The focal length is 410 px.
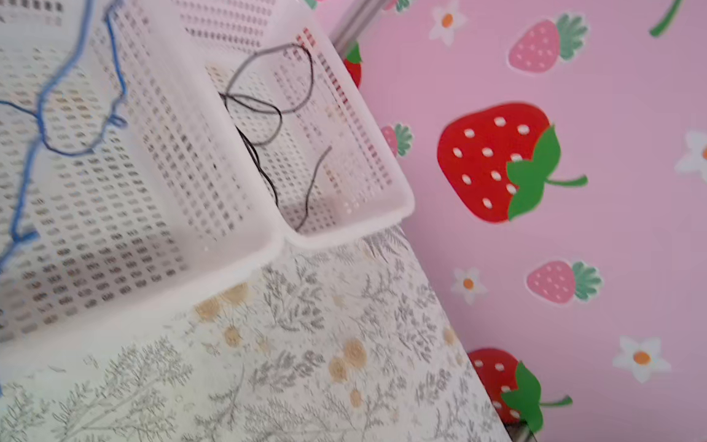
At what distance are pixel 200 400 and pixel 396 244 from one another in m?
0.426

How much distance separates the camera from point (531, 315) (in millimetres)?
690

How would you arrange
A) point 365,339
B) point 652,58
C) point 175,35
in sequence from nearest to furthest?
point 175,35
point 365,339
point 652,58

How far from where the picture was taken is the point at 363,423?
468mm

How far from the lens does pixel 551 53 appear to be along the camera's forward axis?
0.646 meters

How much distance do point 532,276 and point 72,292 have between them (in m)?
0.632

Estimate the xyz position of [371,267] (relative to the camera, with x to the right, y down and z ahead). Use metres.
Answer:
(0.023, 0.069, 0.626)

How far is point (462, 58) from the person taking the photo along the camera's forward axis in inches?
28.28

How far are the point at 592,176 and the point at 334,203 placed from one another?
35.7 cm

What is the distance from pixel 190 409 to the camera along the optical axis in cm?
33.8

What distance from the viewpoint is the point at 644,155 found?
0.594m

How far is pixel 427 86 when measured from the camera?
756 millimetres

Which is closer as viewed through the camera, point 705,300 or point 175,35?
point 175,35

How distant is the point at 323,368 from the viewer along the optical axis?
1.531 feet

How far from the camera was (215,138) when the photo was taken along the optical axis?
0.374 metres

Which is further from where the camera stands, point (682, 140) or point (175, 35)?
point (682, 140)

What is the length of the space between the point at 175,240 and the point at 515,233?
522 millimetres

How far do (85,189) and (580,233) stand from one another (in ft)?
2.089

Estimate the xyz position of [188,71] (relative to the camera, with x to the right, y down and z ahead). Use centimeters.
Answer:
(-15.5, -12.8, 38.9)

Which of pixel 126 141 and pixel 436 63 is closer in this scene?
pixel 126 141

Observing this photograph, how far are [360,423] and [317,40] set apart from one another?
1.610 ft

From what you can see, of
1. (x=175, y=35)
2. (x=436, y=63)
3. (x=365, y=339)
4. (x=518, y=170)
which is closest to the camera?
(x=175, y=35)

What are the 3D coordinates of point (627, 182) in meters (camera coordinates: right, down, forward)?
(0.355, -0.041, 0.607)
